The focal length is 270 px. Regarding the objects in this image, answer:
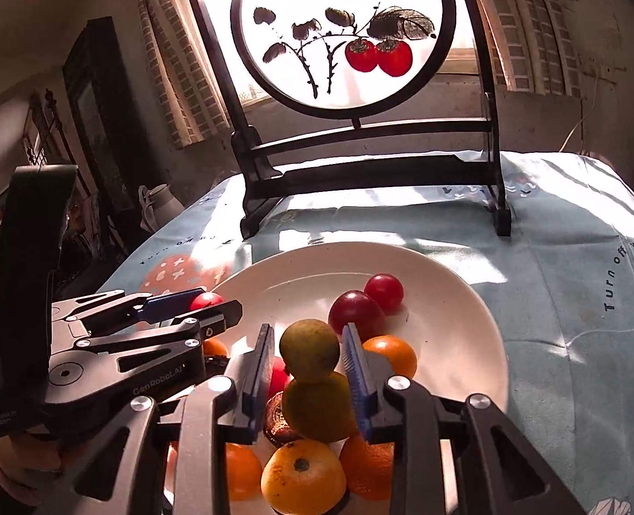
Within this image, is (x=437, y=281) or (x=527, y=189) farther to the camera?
(x=527, y=189)

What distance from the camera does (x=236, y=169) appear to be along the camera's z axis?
1.033 meters

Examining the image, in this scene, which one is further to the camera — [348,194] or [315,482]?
[348,194]

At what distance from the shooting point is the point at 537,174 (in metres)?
0.314

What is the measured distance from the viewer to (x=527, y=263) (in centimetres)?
20.5

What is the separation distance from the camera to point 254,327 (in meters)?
0.237

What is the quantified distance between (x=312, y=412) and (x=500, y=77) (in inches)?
34.59

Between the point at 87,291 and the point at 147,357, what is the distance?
1901mm

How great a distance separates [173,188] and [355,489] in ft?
5.350

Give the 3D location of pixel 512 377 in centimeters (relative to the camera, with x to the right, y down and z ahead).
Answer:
(13.3, 8.0, 13.7)

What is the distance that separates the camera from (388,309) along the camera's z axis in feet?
0.653

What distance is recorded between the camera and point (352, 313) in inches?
7.10

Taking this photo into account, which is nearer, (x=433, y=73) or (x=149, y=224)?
(x=433, y=73)

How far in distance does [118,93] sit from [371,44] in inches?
60.78

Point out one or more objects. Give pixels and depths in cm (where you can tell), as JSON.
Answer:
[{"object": "red tomato", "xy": [205, 301]}, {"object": "white plate", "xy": [447, 328], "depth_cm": 17.3}, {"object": "blue patterned tablecloth", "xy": [581, 284]}, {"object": "yellow-green fruit", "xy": [309, 351], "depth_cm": 10.6}, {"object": "round painted screen", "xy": [340, 39], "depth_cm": 24.5}]

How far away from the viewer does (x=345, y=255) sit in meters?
0.250

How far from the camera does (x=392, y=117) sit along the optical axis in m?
0.819

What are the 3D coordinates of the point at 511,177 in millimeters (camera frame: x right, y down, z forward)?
(300, -124, 330)
